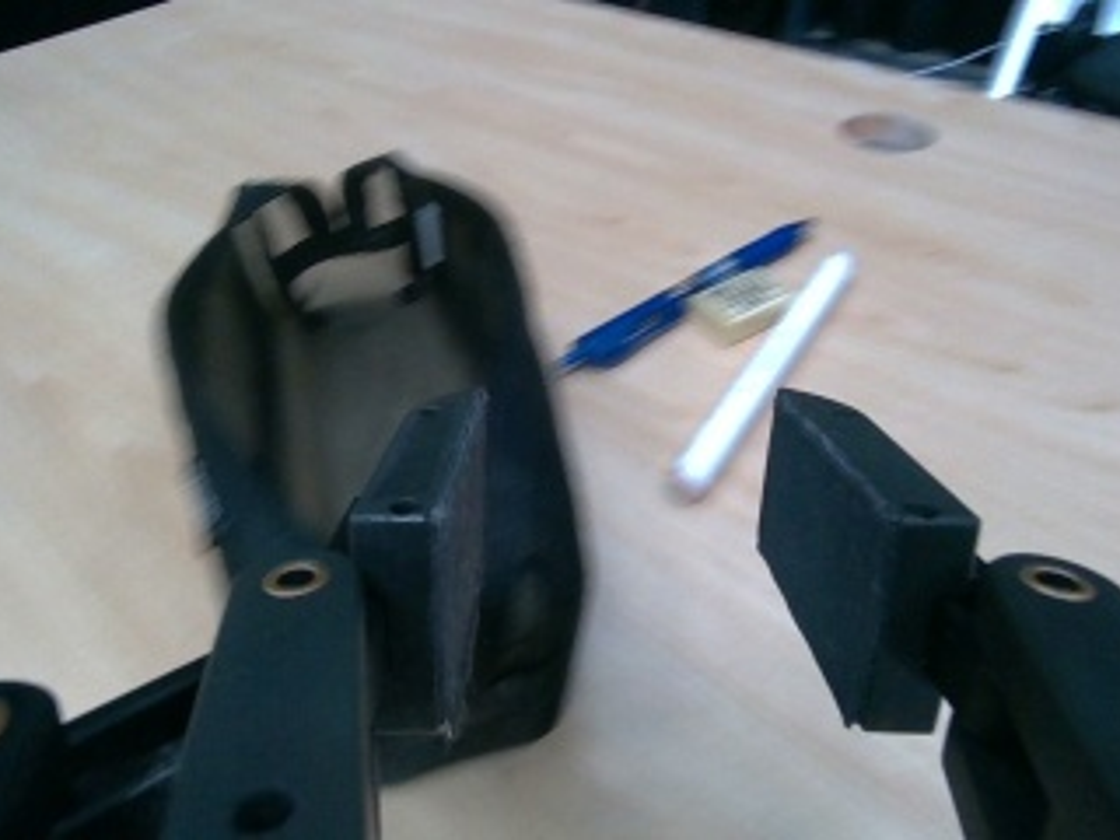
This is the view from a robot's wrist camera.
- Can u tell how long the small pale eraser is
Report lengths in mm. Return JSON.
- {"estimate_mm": 36}
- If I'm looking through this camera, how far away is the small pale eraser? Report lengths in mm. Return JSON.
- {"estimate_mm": 293}
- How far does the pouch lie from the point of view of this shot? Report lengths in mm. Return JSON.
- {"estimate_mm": 279}
